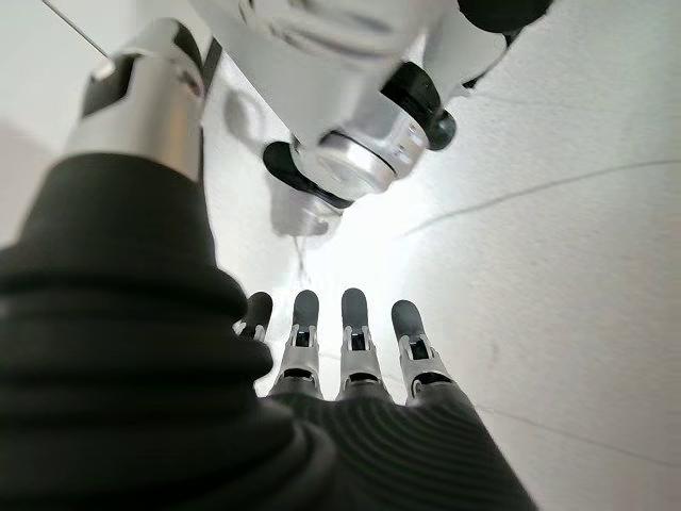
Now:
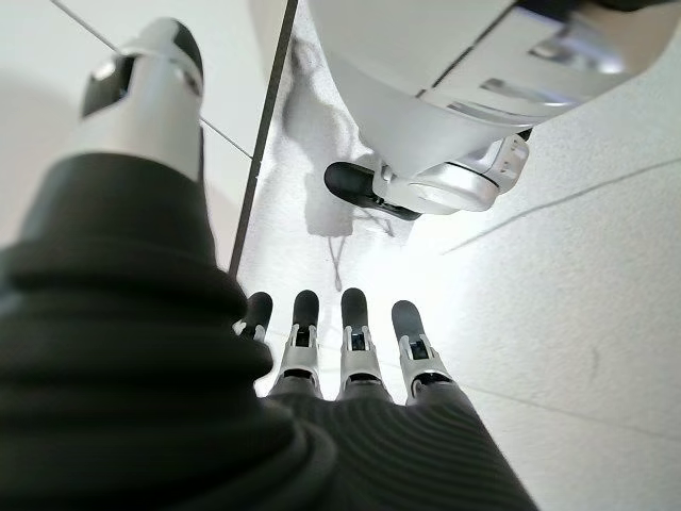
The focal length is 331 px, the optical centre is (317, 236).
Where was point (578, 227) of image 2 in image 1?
[492, 229]
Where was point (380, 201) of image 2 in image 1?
[313, 185]
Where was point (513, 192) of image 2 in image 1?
[440, 190]
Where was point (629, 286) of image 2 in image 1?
[530, 288]
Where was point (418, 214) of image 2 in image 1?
[346, 202]
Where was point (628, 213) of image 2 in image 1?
[537, 221]
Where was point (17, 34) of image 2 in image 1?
out of view
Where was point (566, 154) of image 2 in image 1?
[490, 160]
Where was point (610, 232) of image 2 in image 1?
[519, 237]
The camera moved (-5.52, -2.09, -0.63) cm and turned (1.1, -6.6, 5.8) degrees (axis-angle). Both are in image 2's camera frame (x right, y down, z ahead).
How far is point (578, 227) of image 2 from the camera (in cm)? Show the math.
Same point in image 1: (492, 229)
Lens distortion: too large to triangulate
Estimated depth ≈ 55.7 cm
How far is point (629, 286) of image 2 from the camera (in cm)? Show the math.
Same point in image 1: (530, 288)
Lens distortion: too large to triangulate
Estimated depth ≈ 54.7 cm
